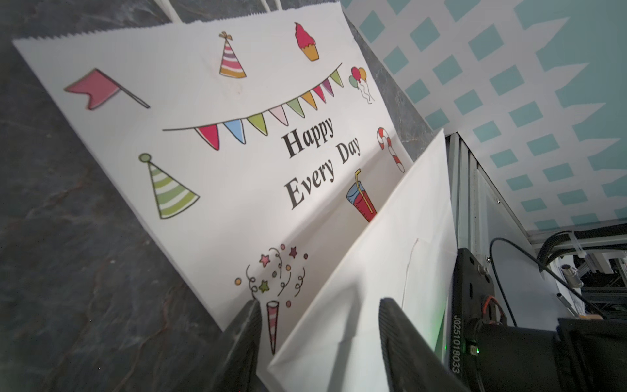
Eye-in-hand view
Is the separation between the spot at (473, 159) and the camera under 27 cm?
No
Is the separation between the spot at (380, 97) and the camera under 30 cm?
Yes
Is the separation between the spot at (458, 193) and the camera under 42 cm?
Yes
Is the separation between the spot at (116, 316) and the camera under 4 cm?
No
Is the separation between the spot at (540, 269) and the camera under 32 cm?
No
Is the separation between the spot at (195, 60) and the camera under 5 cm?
No
